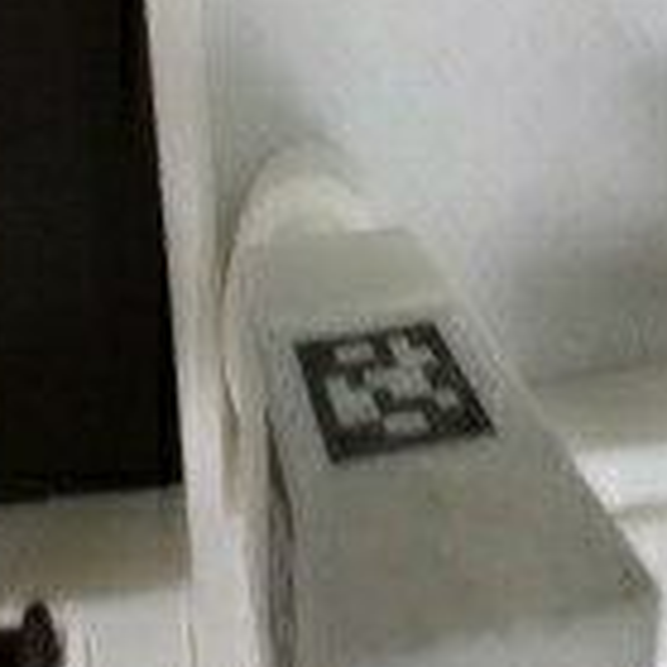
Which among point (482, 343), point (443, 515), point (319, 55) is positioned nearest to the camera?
point (443, 515)

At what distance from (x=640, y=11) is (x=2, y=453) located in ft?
0.49

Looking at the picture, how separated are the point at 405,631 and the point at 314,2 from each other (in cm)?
10.3

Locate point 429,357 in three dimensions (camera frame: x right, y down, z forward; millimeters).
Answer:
(12, 2, 99)

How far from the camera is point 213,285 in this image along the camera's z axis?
5.65 inches

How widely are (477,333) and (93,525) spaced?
0.10 metres

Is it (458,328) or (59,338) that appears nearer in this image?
(458,328)

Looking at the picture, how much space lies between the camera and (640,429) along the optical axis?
0.15 meters

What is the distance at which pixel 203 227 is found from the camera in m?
0.14

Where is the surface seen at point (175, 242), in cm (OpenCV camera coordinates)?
(-2.8, -0.9, 13.5)

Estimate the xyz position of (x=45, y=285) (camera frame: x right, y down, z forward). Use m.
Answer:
(-0.063, -0.006, 0.164)

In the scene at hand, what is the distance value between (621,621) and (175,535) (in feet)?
0.34

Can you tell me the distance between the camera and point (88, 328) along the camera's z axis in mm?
166

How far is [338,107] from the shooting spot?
0.524 feet

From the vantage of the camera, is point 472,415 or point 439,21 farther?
point 439,21

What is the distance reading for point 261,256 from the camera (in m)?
0.12

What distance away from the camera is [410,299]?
109mm

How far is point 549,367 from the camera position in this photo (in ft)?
0.56

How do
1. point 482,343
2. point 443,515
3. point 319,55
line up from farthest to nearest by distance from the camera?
point 319,55 → point 482,343 → point 443,515

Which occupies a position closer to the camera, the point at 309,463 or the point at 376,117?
the point at 309,463

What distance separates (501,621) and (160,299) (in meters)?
0.11

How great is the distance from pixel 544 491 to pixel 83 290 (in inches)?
4.49

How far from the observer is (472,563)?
0.244 ft
